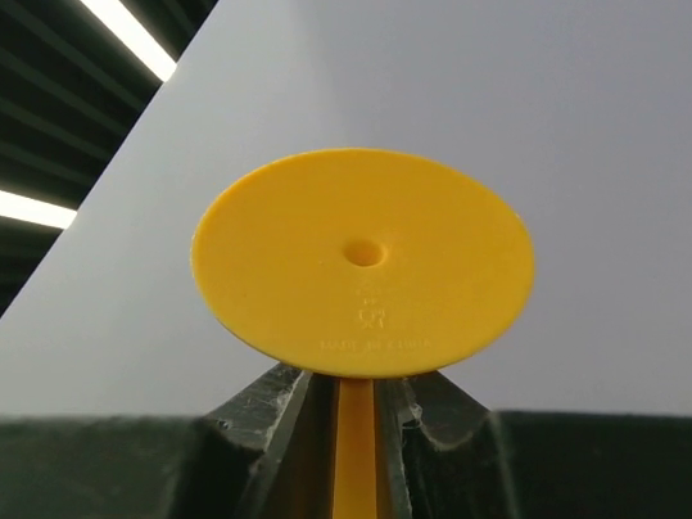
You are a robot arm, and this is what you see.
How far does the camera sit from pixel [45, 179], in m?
about 2.255 metres
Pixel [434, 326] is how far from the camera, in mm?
about 91 millimetres
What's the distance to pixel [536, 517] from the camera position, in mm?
about 29 millimetres
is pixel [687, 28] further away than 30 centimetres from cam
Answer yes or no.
yes
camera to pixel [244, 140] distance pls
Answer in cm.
about 62.1 centimetres
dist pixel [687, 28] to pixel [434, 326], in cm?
about 69.5 centimetres
